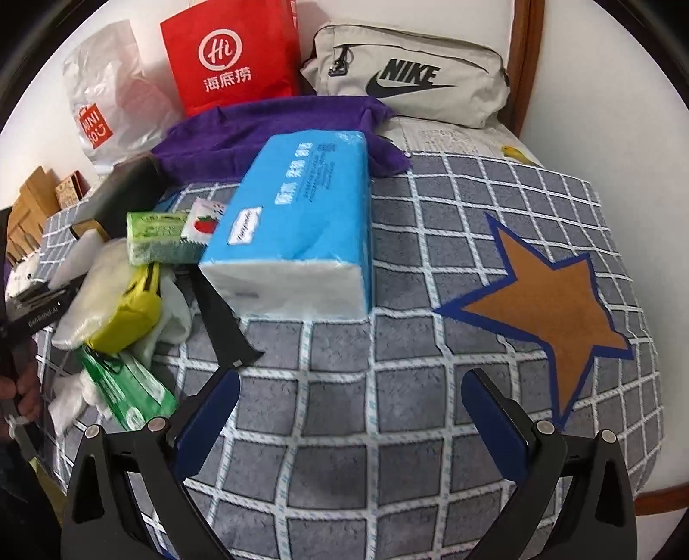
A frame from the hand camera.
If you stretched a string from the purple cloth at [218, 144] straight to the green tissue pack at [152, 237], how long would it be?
about 229 mm
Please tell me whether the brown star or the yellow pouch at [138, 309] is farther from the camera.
the brown star
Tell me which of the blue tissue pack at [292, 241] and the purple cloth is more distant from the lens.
the purple cloth
